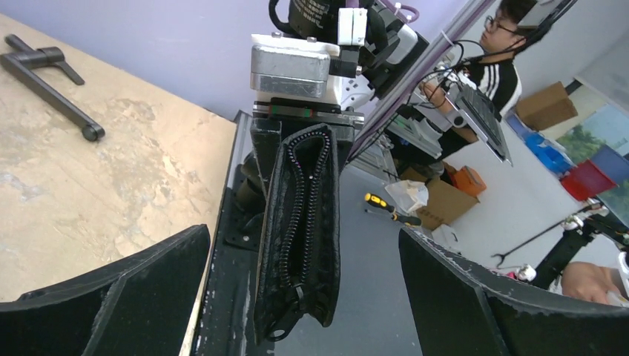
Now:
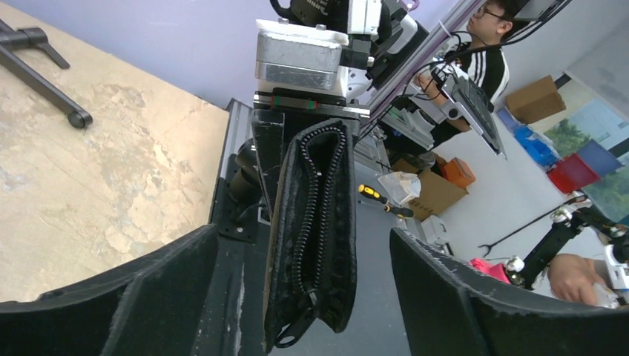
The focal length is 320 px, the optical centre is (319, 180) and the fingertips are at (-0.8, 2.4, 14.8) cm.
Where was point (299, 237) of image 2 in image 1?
[286, 234]
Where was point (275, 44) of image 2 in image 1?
[267, 56]
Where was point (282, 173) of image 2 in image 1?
[272, 175]
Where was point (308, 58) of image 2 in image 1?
[299, 69]
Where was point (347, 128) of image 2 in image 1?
[332, 133]
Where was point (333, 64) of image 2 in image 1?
[322, 73]
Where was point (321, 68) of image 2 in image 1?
[311, 78]
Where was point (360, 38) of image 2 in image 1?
[348, 48]
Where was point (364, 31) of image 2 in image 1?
[352, 42]
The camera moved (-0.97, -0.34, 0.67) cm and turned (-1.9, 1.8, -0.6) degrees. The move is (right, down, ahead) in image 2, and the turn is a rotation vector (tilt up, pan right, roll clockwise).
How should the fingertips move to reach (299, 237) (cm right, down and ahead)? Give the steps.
In image 1: (286, 234)
Lens distortion: small
Without the rotation = (286, 234) rotated by (1.9, -1.8, 0.6) degrees = (275, 223)
Parallax in x = 275 − 299 = -24 px
Pixels from centre = 275 − 319 = -44 px
Depth = (focal length × move right − pixels from centre × move ahead) / parallax = (320 × (-0.97) − (-44) × 0.67) / (-24) = (-310.4 − (-29.48)) / (-24) = -280.92 / (-24) = 11.7 cm
Right of the camera = (x − centre x) × depth / focal length = (299 − 319) × 11.7 / 320 = -0.7 cm
Down from the camera = (y − centre y) × depth / focal length = (237 − 180) × 11.7 / 320 = 2.1 cm
Offset = (right, down, depth) − fingertips = (-0.7, 2.1, 11.7) − (-0.8, 2.4, 14.8) = (0.1, -0.3, -3.1) cm
Between the fingers? no
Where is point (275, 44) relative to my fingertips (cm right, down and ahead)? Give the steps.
In image 1: (267, 56)
Lens distortion: small
Without the rotation = (267, 56) rotated by (1.9, -1.8, 0.6) degrees = (257, 42)
Parallax in x = 257 − 275 = -18 px
Pixels from centre = 257 − 319 = -62 px
Depth = (focal length × move right − pixels from centre × move ahead) / parallax = (320 × (-0.97) − (-62) × 0.67) / (-18) = (-310.4 − (-41.54)) / (-18) = -268.86 / (-18) = 14.9 cm
Right of the camera = (x − centre x) × depth / focal length = (275 − 319) × 14.9 / 320 = -2.0 cm
Down from the camera = (y − centre y) × depth / focal length = (44 − 180) × 14.9 / 320 = -6.3 cm
Offset = (right, down, depth) − fingertips = (-2.0, -6.3, 14.9) − (-0.8, 2.4, 14.8) = (-1.2, -8.7, 0.1) cm
Between the fingers? no
